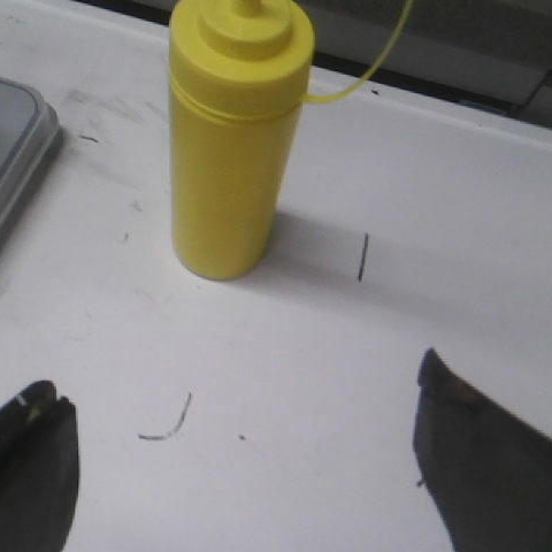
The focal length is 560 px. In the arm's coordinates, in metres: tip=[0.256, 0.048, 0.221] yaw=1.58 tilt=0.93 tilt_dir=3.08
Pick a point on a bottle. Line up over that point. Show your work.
Bottle: at (240, 52)
Where the gripper would land: (211, 542)
Error right in the image ≈ 0.005 m
Error up in the image ≈ 0.152 m
Image right, in the arm's axes = (cos(yaw), sin(yaw)) = (cos(1.58), sin(1.58)) = (-0.009, 1.000)
Image up, in the arm's axes = (-sin(yaw), cos(yaw)) = (-1.000, -0.009)
Move = error right × image right + error up × image up = 0.005 × (-0.009, 1.000) + 0.152 × (-1.000, -0.009) = (-0.152, 0.004) m
New position = tip + move = (0.256, 0.048) + (-0.152, 0.004) = (0.104, 0.052) m
Length of the move = √((-0.152)² + 0.004²) = 0.152 m
Lined up before moving (within 0.02 m)? 0.152 ≥ 0.02, so no
